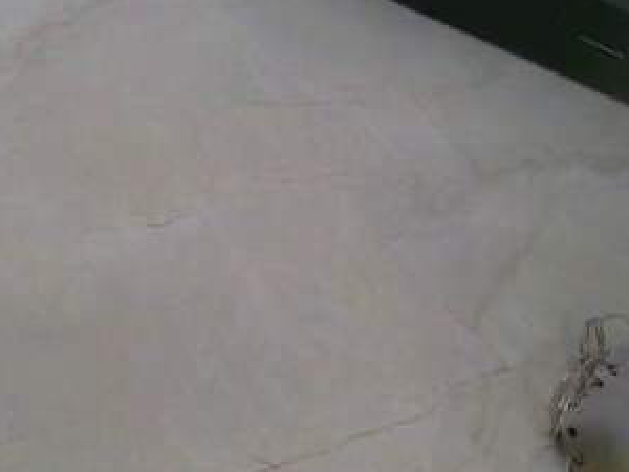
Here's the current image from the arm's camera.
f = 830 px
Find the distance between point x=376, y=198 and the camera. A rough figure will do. about 30 cm
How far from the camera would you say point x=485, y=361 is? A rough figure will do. about 28 cm
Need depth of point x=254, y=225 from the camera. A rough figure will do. about 27 cm
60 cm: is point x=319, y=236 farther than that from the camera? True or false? false
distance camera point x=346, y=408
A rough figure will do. about 25 cm
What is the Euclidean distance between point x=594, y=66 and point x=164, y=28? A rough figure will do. about 19 cm
